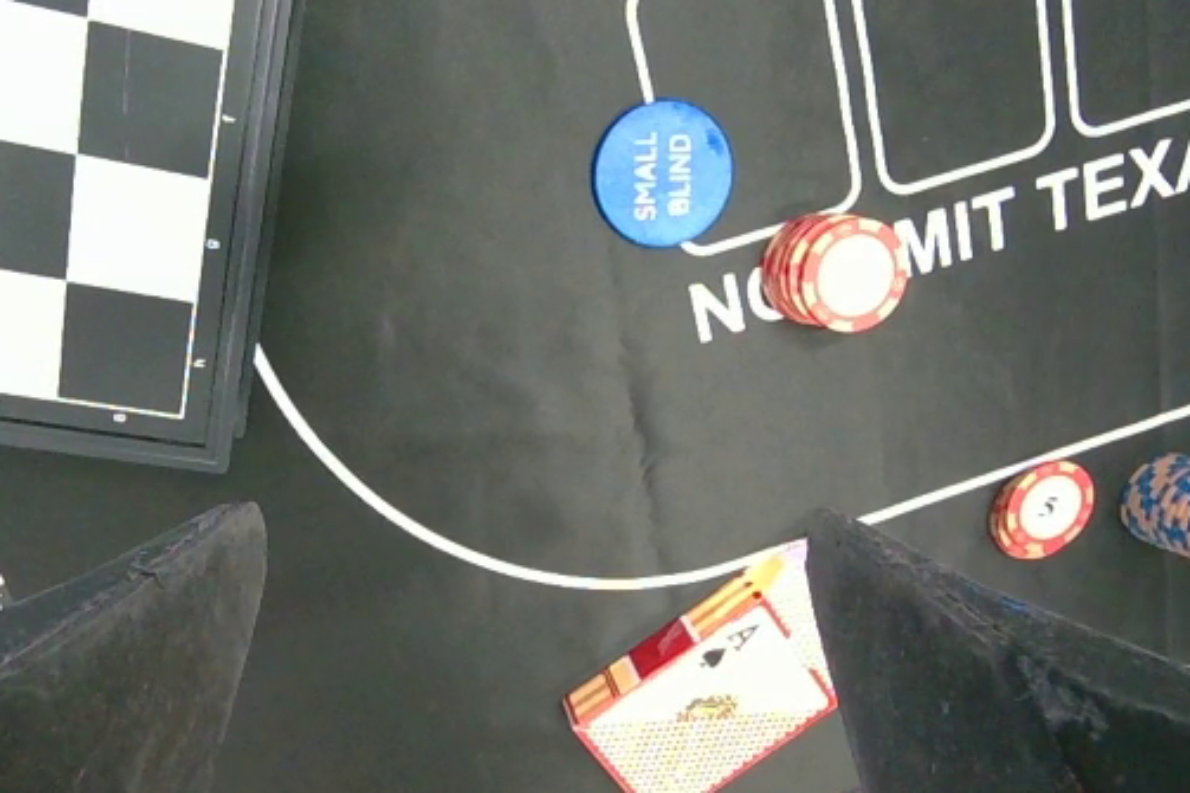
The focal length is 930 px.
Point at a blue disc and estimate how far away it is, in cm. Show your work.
Position in the image: (665, 171)
Edges: (663, 100), (663, 247)
Span in the image = 247 - 100 = 147 px
True span ≈ 4.9 cm
Depth = focal length × true span / span in the image = 930 × 4.9 / 147 = 31.0 cm
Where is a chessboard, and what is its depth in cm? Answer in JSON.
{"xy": [50, 20], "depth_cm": 24.3}
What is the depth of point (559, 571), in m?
0.360
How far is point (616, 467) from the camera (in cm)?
35.1
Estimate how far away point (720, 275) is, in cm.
33.6
